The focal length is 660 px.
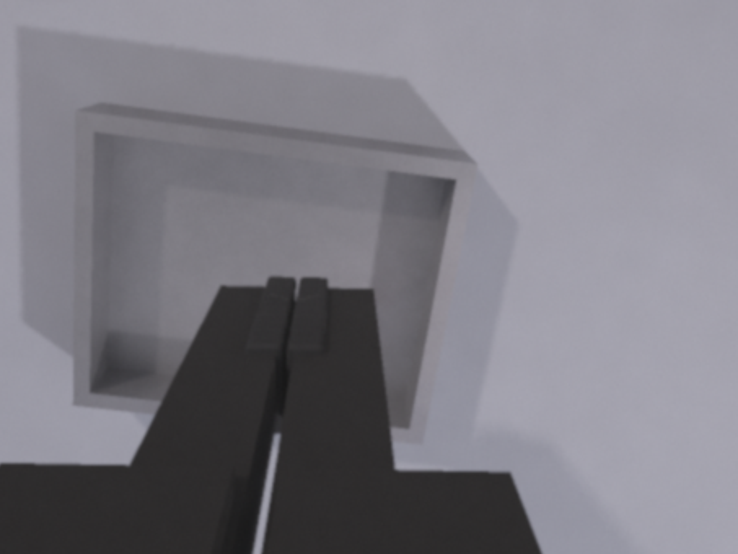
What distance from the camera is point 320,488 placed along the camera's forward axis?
0.209ft

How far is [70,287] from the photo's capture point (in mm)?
188

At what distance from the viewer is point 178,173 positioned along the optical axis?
0.174m

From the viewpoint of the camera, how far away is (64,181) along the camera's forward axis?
17.6 centimetres

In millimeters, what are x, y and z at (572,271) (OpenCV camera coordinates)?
(58, -2, 191)

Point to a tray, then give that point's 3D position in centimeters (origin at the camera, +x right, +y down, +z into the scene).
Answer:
(248, 233), at (-3.3, -1.2, 18.1)

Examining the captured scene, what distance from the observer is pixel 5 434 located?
8.05 inches

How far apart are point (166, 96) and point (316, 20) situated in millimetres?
44

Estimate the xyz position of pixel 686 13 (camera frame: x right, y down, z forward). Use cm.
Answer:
(8.1, -6.7, 16.7)

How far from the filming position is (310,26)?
0.164m

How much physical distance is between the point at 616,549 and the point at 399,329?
0.111 metres

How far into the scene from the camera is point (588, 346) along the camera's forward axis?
0.200 metres

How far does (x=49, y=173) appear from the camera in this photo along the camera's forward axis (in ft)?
0.576
